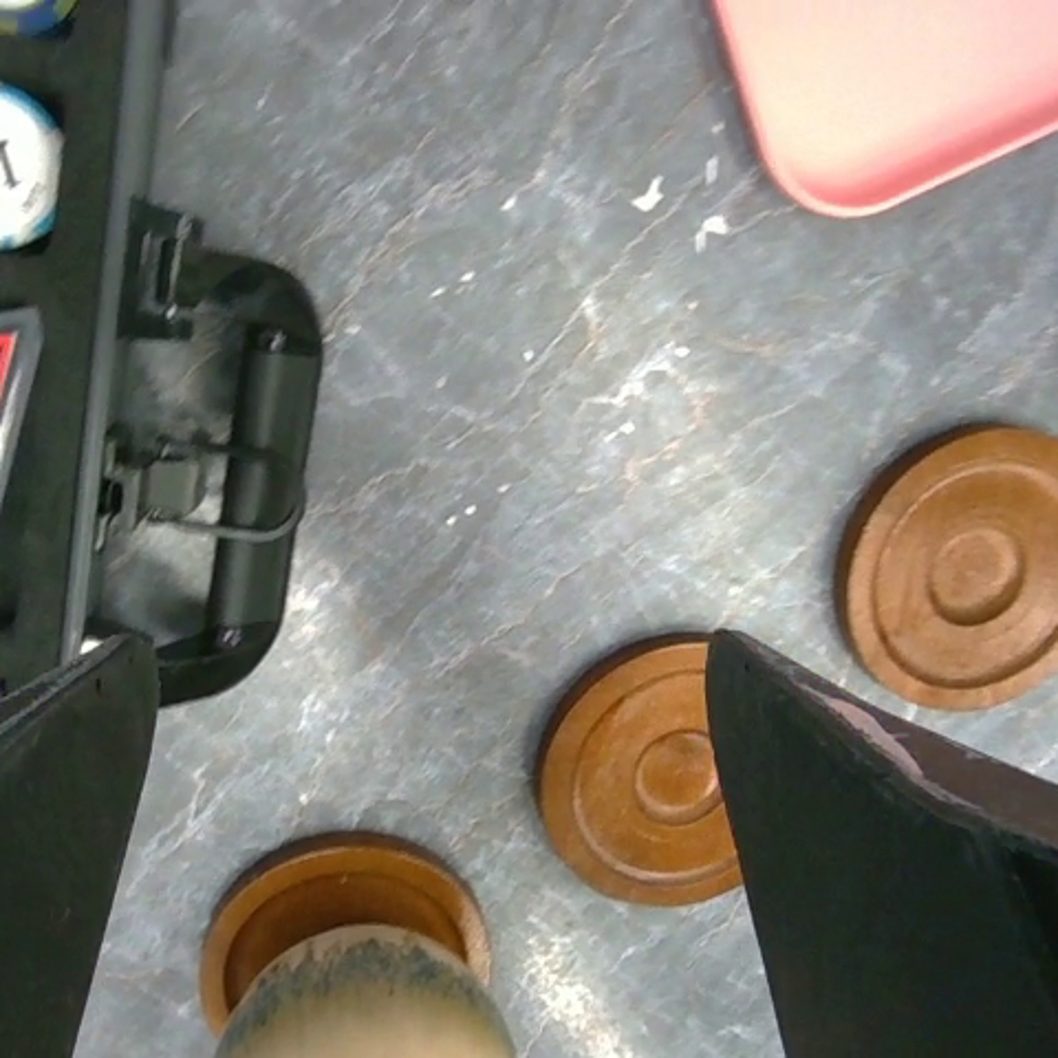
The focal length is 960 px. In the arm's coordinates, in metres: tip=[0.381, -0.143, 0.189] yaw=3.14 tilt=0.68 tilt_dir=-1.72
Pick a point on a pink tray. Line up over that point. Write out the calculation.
Pink tray: at (900, 89)
Where the gripper would land: (369, 478)
Gap right in the image ≈ 0.177 m
Gap up in the image ≈ 0.126 m
Image right, in the arm's axes = (cos(yaw), sin(yaw)) = (cos(3.14), sin(3.14)) = (-1.000, 0.002)
Image up, in the arm's axes = (-sin(yaw), cos(yaw)) = (-0.002, -1.000)
Move = gap right × image right + gap up × image up = 0.177 × (-1.000, 0.002) + 0.126 × (-0.002, -1.000) = (-0.177, -0.126) m
Goal = tip + move = (0.381, -0.143) + (-0.177, -0.126) = (0.204, -0.269) m
Distance to move = √((-0.177)² + (-0.126)²) = 0.217 m
Lined up already (within 0.02 m)? 0.217 ≥ 0.02, so no
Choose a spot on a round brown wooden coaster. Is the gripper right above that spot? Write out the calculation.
Round brown wooden coaster: at (977, 552)
Where the gripper would land: (369, 478)
Gap right in the image ≈ 0.225 m
Gap up in the image ≈ -0.033 m
Image right, in the arm's axes = (cos(yaw), sin(yaw)) = (cos(3.14), sin(3.14)) = (-1.000, 0.002)
Image up, in the arm's axes = (-sin(yaw), cos(yaw)) = (-0.002, -1.000)
Move = gap right × image right + gap up × image up = 0.225 × (-1.000, 0.002) + (-0.033) × (-0.002, -1.000) = (-0.225, 0.033) m
Goal = tip + move = (0.381, -0.143) + (-0.225, 0.033) = (0.156, -0.110) m
Distance to move = √((-0.225)² + 0.033²) = 0.227 m
Lined up (within 0.02 m)? 0.227 ≥ 0.02, so no
